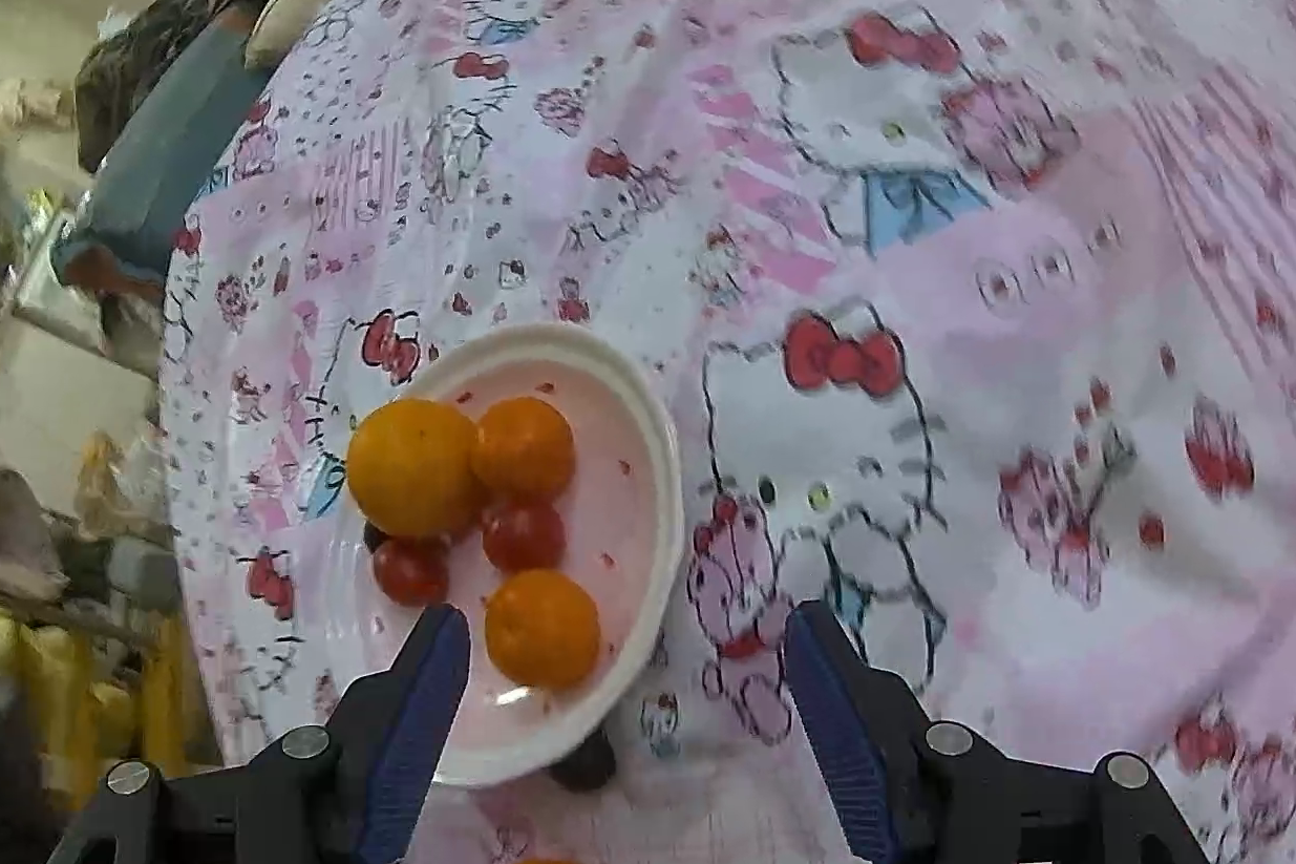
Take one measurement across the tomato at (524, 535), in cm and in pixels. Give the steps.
Real size ≈ 3.3 cm
Edge pixels: (483, 541), (563, 531)
Size in pixels = sqrt((563 - 483)^2 + (541 - 531)^2) = 81 px
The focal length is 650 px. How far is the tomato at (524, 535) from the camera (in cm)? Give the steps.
Depth = focal length * real size / size in pixels = 650 * 3.3 / 81 = 26.5 cm
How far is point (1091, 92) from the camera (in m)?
0.159
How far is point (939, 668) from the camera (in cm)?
16.9
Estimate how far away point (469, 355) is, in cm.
30.4
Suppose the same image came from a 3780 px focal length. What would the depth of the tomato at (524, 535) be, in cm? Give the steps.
Depth = focal length * real size / size in pixels = 3780 * 3.3 / 81 = 154.0 cm
